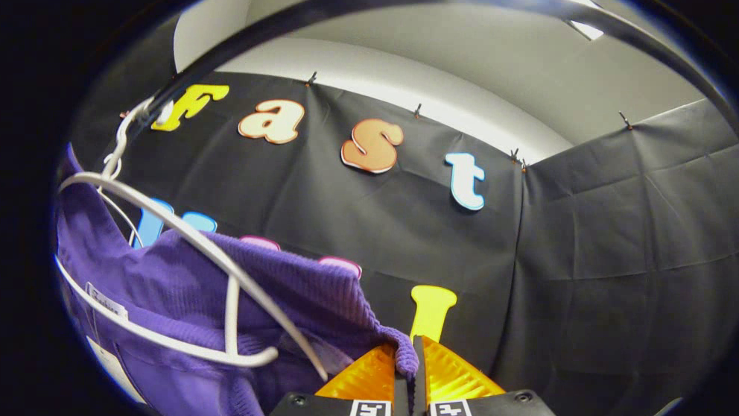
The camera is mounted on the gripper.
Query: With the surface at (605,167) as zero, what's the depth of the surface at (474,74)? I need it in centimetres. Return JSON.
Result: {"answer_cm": 94.4}
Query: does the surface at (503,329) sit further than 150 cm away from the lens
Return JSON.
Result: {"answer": false}
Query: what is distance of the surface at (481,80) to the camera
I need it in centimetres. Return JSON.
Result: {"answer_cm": 157.9}
